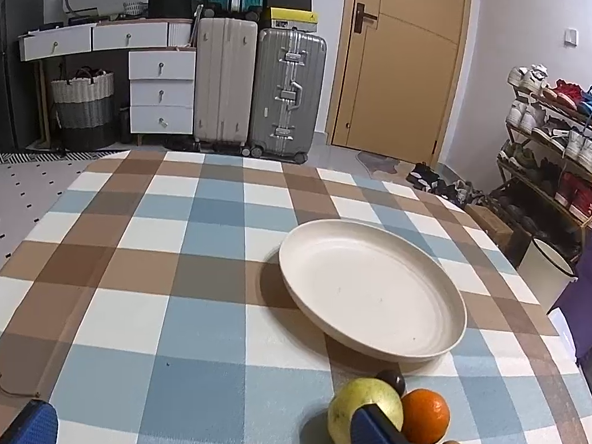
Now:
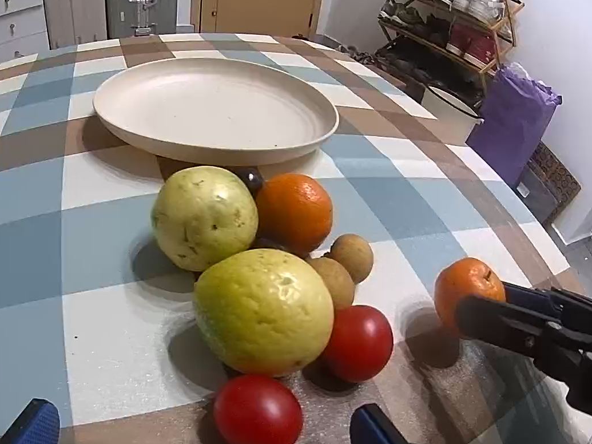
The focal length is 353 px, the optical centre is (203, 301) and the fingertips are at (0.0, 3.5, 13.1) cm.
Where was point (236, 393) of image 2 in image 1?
out of view
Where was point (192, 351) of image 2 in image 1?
out of view
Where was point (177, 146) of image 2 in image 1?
[346, 337]
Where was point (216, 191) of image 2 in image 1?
[384, 408]
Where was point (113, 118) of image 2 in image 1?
[294, 284]
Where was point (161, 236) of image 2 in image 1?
[336, 429]
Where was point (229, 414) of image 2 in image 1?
out of view
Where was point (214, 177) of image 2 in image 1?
[386, 397]
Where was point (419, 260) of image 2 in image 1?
out of view
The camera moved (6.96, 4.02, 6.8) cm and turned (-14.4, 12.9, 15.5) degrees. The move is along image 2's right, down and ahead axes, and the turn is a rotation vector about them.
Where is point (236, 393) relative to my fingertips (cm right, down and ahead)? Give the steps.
Match in image 1: out of view, so can't triangulate
Depth by eye: about 13.4 cm
Right of the camera = (x - centre x) * depth / focal length = (236 - 203) * 13.4 / 353 = 1.3 cm
Down from the camera = (y - centre y) * depth / focal length = (393 - 301) * 13.4 / 353 = 3.5 cm
Offset = (right, down, depth) - fingertips = (1.3, 3.5, 13.4) - (0.0, 3.5, 13.1) = (1.3, 0.0, 0.3) cm
Is that point where the fingertips would close? yes
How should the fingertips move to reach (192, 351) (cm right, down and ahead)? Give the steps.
Match in image 1: out of view, so can't triangulate
Depth by eye: about 17.0 cm
Right of the camera = (x - centre x) * depth / focal length = (192 - 203) * 17.0 / 353 = -0.5 cm
Down from the camera = (y - centre y) * depth / focal length = (351 - 301) * 17.0 / 353 = 2.4 cm
Offset = (right, down, depth) - fingertips = (-0.5, 2.4, 17.0) - (0.0, 3.5, 13.1) = (-0.5, -1.1, 3.9) cm
Is that point where the fingertips would close? no
